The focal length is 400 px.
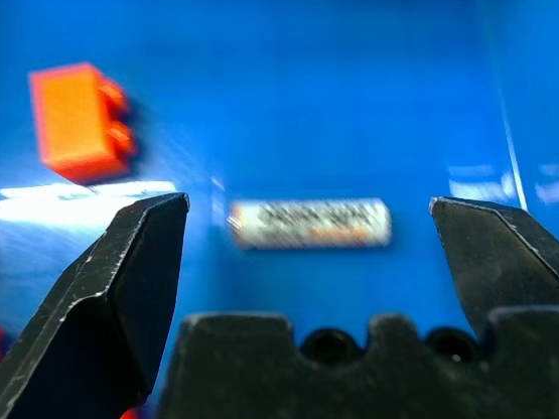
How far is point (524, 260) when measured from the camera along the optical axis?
7.0cm

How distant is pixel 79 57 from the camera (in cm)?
13.6

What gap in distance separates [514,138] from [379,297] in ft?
0.24

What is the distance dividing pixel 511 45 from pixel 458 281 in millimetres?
91

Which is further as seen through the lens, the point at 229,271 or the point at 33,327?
the point at 229,271

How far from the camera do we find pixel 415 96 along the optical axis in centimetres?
13.9

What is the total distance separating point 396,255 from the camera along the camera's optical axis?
0.12m

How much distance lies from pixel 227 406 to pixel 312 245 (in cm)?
7.5

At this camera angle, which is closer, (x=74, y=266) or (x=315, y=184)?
(x=74, y=266)

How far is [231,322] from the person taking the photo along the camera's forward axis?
0.174 feet

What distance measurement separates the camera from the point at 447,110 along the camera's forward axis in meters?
0.14

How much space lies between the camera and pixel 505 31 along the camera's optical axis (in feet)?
0.44

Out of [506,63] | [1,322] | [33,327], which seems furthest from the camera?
[506,63]

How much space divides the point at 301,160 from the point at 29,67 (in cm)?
9.8

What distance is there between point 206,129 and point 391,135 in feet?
0.20

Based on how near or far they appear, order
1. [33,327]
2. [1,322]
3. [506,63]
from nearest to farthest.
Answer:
1. [33,327]
2. [1,322]
3. [506,63]

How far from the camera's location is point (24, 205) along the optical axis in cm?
12.2

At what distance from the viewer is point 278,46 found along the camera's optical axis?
0.467 ft

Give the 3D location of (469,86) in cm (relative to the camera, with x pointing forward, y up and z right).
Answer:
(14.1, 4.5, 6.9)

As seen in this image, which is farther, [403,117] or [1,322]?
[403,117]

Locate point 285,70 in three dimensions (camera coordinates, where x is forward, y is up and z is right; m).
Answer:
(0.140, 0.050, 0.002)

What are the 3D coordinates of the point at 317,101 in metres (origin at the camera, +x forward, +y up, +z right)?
(0.137, 0.038, 0.013)

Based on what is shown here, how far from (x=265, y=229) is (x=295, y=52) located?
7.0 centimetres
